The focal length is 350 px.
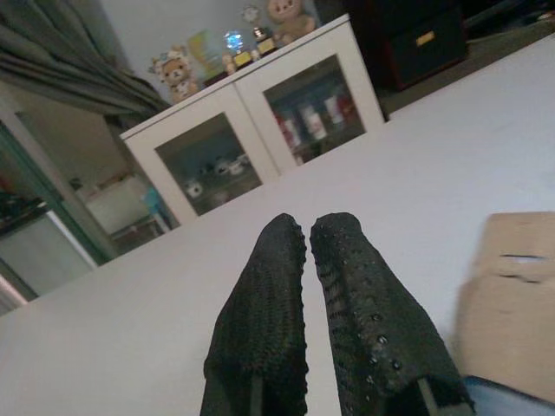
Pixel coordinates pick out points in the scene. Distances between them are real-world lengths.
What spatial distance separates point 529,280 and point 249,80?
860 mm

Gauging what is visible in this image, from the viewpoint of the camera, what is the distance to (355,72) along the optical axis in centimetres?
96.3

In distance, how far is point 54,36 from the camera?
1.06 metres

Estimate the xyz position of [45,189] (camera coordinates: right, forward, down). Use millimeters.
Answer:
(-919, 1371, -68)

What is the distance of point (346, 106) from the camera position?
101.6cm

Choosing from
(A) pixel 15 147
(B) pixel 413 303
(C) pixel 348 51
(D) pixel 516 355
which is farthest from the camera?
(A) pixel 15 147

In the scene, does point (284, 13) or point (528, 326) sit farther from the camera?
point (284, 13)

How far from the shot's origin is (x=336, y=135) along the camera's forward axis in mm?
1053

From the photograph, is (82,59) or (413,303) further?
(82,59)

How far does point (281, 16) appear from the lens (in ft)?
3.67

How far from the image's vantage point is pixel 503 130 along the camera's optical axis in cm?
38.8

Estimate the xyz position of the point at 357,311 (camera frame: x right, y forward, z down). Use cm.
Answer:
(1.4, 6.3, 1.9)

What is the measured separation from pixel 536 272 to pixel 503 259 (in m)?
0.02

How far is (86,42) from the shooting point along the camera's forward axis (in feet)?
3.50

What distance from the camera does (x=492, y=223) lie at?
10.63 inches

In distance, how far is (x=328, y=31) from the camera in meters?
0.92

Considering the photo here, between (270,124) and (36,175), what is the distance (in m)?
0.99

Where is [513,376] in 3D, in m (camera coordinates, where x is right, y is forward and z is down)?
(0.109, 0.163, 0.079)

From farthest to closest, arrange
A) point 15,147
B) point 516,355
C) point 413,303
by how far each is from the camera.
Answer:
1. point 15,147
2. point 516,355
3. point 413,303

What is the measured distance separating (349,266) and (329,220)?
22mm

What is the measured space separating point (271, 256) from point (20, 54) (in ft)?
4.45

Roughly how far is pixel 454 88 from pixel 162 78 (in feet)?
2.93

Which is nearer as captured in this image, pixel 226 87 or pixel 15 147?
pixel 226 87
